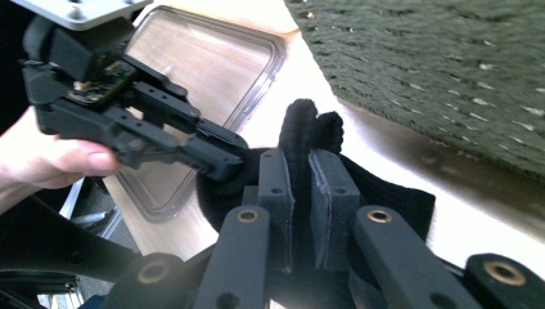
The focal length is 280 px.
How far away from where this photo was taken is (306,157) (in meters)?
0.105

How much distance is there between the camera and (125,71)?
19.8cm

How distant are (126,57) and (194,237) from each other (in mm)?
147

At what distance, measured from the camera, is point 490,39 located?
8.4 centimetres

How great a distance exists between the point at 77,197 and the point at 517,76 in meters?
1.697

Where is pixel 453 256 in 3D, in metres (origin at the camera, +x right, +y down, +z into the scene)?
(0.089, 0.051, 0.136)

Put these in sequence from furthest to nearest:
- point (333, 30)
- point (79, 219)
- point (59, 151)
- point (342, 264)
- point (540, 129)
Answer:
point (79, 219) → point (59, 151) → point (333, 30) → point (540, 129) → point (342, 264)

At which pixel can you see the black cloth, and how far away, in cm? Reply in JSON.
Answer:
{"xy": [302, 129], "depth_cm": 11.0}

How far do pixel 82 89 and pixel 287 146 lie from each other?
0.139 metres

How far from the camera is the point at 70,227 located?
42.1 cm

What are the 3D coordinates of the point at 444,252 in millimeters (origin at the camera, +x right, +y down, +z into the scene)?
(86, 50, 138)

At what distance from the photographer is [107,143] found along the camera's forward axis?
0.550 feet

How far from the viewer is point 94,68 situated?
169 mm

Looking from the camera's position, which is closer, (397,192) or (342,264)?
(342,264)

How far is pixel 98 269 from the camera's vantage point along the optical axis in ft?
1.502

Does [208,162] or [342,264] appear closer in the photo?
[342,264]

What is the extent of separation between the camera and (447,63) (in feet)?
0.342

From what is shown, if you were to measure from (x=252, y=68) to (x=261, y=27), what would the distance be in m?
0.047
